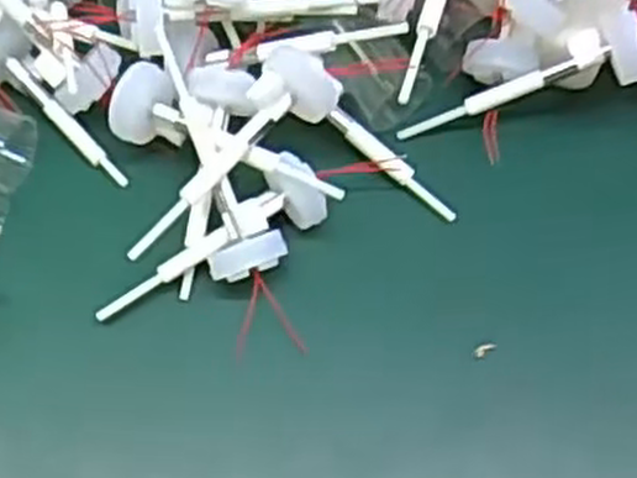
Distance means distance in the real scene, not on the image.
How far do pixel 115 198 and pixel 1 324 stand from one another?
0.154 feet

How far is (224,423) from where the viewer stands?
0.247 meters

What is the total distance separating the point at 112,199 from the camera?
0.893 ft

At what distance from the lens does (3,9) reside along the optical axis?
0.265m

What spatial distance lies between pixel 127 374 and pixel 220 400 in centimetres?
2.6

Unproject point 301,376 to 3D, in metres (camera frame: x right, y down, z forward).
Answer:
(-0.005, 0.037, 0.253)

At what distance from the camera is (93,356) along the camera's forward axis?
9.95 inches

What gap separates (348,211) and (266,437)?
0.221 feet

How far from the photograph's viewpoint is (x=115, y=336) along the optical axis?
25.5 centimetres

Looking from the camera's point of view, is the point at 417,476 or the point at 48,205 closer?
the point at 417,476

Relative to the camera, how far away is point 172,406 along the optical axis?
9.78 inches

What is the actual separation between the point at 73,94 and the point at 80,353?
7.2 cm

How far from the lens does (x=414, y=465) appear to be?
245mm

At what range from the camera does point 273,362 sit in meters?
0.254

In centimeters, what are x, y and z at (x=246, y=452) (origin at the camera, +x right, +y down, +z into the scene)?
(-1.9, 5.5, 24.4)

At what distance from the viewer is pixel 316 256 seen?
0.267 meters

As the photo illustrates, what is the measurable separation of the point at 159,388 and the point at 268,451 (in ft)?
0.109

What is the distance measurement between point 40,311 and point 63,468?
4.4 cm

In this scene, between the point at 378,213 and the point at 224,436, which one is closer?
the point at 224,436

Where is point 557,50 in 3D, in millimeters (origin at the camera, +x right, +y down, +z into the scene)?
(65, -50, 276)

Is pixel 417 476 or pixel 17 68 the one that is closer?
pixel 417 476
